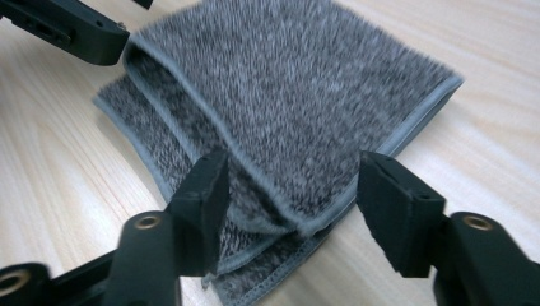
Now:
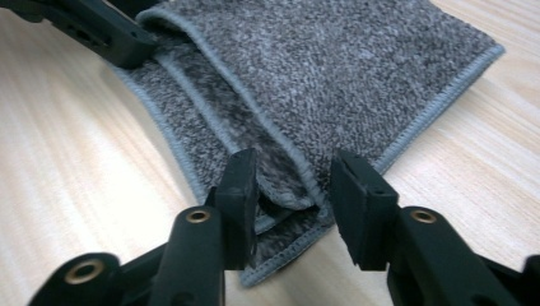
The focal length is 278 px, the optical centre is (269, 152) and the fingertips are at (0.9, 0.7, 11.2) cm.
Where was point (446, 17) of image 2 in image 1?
[408, 50]
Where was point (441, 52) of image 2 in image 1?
[404, 83]
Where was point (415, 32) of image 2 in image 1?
[380, 65]
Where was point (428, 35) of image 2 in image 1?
[392, 67]
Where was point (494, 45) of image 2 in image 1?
[452, 75]
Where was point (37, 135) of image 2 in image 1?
[27, 186]
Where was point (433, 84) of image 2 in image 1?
[398, 112]
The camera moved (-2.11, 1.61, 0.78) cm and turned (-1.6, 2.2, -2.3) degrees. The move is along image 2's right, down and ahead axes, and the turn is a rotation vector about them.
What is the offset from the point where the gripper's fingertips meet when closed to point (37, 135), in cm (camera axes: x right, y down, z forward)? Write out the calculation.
In image 1: (27, 186)
Lens distortion: small
With the camera's turn undone = (27, 186) rotated by (1.6, -2.2, 2.3) degrees = (7, 169)
Disparity in y = 169 - 135 = 34 px
Pixels from centre = 169 - 152 = 17 px
Depth = (focal length * move down - pixels from centre * move ahead) / disparity = (278 * 1.61 - 17 * 0.78) / 34 = (447.58 - 13.26) / 34 = 434.32 / 34 = 12.8 cm
Right of the camera = (x - centre x) * depth / focal length = (37 - 269) * 12.8 / 278 = -10.7 cm
Down from the camera = (y - centre y) * depth / focal length = (135 - 152) * 12.8 / 278 = -0.8 cm
Offset = (right, down, depth) - fingertips = (-10.7, -0.8, 12.8) - (0.9, 0.7, 11.2) = (-11.6, -1.5, 1.6) cm
Between the fingers? no
